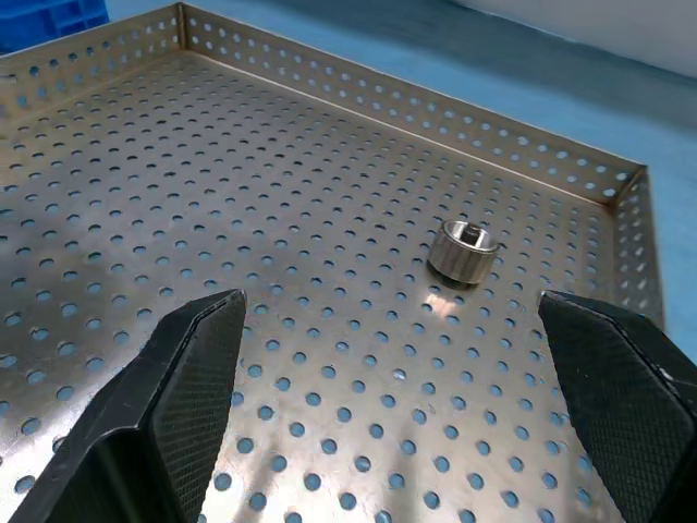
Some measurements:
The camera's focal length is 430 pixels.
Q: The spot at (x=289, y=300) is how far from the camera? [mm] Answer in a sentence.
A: It's roughly 220 millimeters from the lens.
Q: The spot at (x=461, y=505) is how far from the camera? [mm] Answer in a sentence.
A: It's roughly 168 millimeters from the lens.
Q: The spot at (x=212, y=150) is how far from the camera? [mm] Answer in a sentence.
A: It's roughly 292 millimeters from the lens.
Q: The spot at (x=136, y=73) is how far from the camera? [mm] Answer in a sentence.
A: It's roughly 342 millimeters from the lens.
